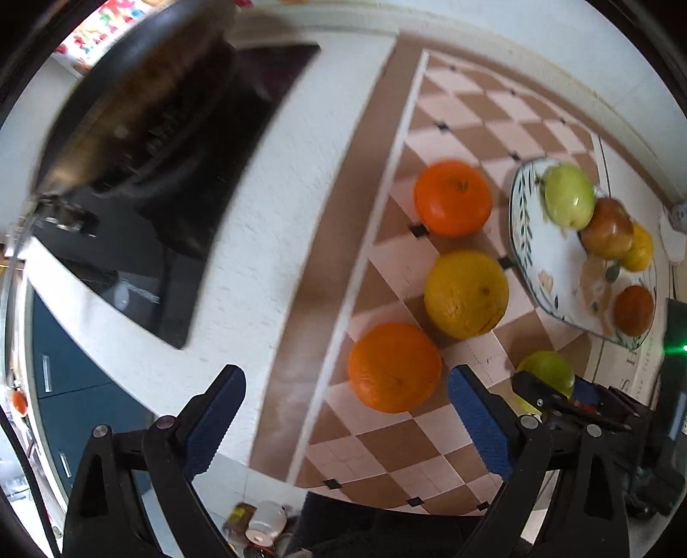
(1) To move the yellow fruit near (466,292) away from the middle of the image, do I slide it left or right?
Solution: right
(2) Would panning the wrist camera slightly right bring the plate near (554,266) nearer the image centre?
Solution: yes
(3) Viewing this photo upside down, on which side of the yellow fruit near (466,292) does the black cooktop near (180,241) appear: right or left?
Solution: right
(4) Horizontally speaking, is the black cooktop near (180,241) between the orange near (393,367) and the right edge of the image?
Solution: no
